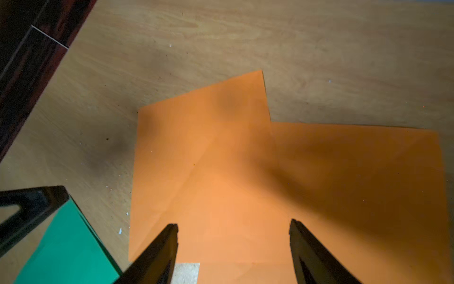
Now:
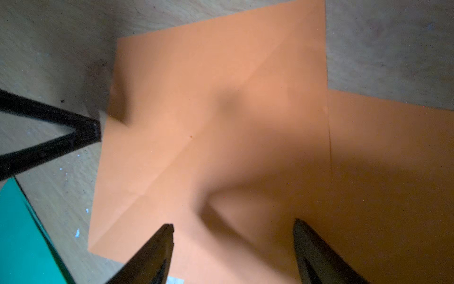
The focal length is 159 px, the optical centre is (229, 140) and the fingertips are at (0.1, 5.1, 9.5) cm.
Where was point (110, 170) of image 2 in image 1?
[143, 183]
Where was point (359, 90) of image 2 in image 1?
[295, 119]
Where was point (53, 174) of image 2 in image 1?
[101, 191]
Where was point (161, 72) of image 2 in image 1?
[171, 124]
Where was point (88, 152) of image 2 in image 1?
[127, 173]
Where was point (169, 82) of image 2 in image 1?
[177, 130]
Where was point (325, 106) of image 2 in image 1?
[271, 131]
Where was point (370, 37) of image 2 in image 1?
[300, 88]
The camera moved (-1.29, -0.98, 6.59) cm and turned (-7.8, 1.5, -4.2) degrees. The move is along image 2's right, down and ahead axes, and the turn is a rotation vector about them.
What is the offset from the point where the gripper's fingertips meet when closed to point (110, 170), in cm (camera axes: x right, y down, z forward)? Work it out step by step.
Same point in image 1: (143, 183)
Lens distortion: small
With the camera's turn undone = (143, 183) rotated by (7.8, -1.5, 4.2) degrees = (138, 155)
Parallax in x = 138 - 110 = 28 px
Pixels from centre = 138 - 229 = -91 px
Depth = (focal length · move right - pixels from centre · move ahead) / parallax = (159 · (-1.29) - (-91) · 6.59) / 28 = (-205.11 - (-599.69)) / 28 = 394.58 / 28 = 14.1 cm
Right of the camera ≈ -10.6 cm
Down from the camera ≈ 2.4 cm
Offset = (right, down, depth) - fingertips = (-10.6, 2.4, 14.1) - (0.1, 5.1, 9.5) = (-10.7, -2.7, 4.6) cm
Would the fingertips close on that exact spot? no
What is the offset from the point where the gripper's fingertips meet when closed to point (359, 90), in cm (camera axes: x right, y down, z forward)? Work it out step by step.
Same point in image 1: (295, 119)
Lens distortion: small
With the camera's turn undone = (295, 119) rotated by (7.8, -1.5, 4.2) degrees = (294, 102)
Parallax in x = 294 - 359 = -65 px
Pixels from centre = 294 - 229 = 65 px
Depth = (focal length · move right - pixels from centre · move ahead) / parallax = (159 · (-1.29) - 65 · 6.59) / (-65) = (-205.11 - 428.35) / (-65) = -633.46 / (-65) = 9.7 cm
Right of the camera ≈ 7.9 cm
Down from the camera ≈ -2.9 cm
Offset = (right, down, depth) - fingertips = (7.9, -2.9, 9.7) - (0.1, 5.1, 9.5) = (7.8, -8.0, 0.2) cm
Would the fingertips close on that exact spot? no
